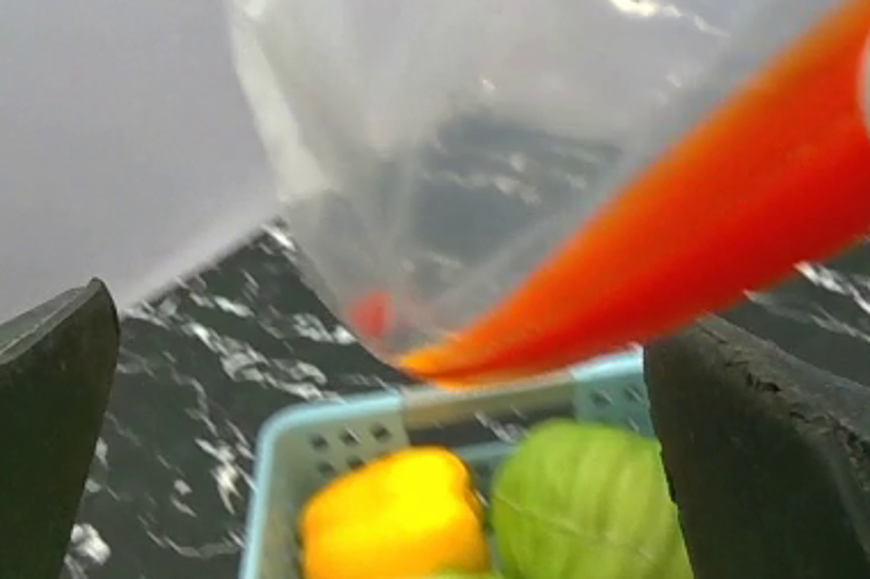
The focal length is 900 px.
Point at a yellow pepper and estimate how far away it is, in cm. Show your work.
Location: (404, 518)
Edge pixels: (303, 558), (476, 499)
Size in pixels = sqrt((476 - 303)**2 + (558 - 499)**2) = 183 px
Real size ~ 7.8 cm
Distance from the camera = focal length * real size / size in pixels = 900 * 7.8 / 183 = 38.4 cm
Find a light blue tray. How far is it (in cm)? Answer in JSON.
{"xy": [317, 440], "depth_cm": 41.5}
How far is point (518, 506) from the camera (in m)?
0.35
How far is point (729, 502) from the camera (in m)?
0.11
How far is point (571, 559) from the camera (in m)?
0.33
